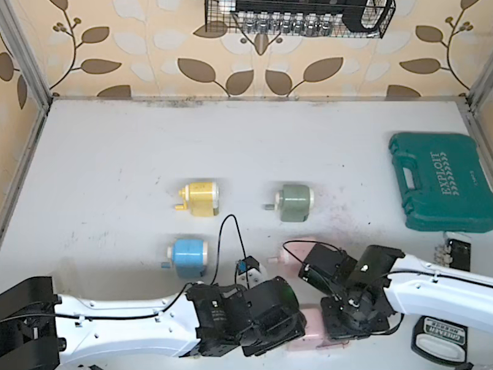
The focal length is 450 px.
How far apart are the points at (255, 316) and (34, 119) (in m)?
0.92
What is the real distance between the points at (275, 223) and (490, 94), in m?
0.71
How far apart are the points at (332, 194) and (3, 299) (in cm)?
74.2
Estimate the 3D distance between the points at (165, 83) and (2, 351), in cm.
86.5
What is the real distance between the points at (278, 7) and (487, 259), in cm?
66.8
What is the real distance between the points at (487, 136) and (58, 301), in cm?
115.4
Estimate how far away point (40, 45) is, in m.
1.14
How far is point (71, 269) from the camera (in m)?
0.92
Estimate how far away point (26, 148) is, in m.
1.19
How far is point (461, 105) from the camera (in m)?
1.24
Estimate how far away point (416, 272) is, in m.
0.56
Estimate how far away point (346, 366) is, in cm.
82.2
